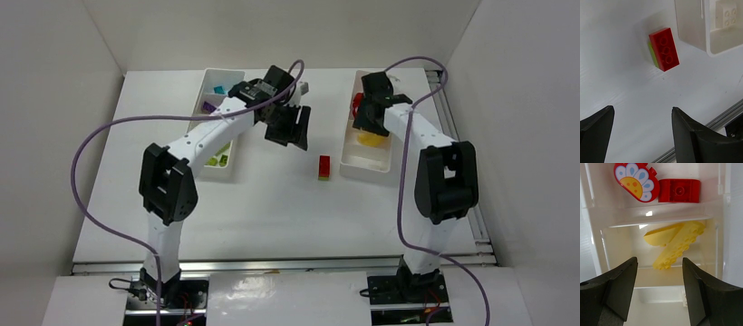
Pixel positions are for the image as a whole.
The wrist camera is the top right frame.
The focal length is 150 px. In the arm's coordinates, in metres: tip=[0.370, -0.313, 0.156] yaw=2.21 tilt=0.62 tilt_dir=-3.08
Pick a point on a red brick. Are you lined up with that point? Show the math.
Red brick: at (664, 50)
Spot straight below the gripper: (615, 75)
Error right in the picture ≈ 0.076 m
Error up in the picture ≈ 0.046 m
Picture right, in the arm's axes = (cos(yaw), sin(yaw)) = (cos(2.21), sin(2.21)) = (-0.597, 0.803)
Picture up, in the arm's axes = (-sin(yaw), cos(yaw)) = (-0.803, -0.597)
Move = error right * picture right + error up * picture up = 0.076 * (-0.597, 0.803) + 0.046 * (-0.803, -0.597) = (-0.082, 0.034) m
Goal = tip + move = (0.370, -0.313) + (-0.082, 0.034) = (0.288, -0.279) m
Distance to move = sqrt((-0.082)^2 + 0.034^2) = 0.089 m
Lined up (within 0.02 m)? 0.089 >= 0.02, so no
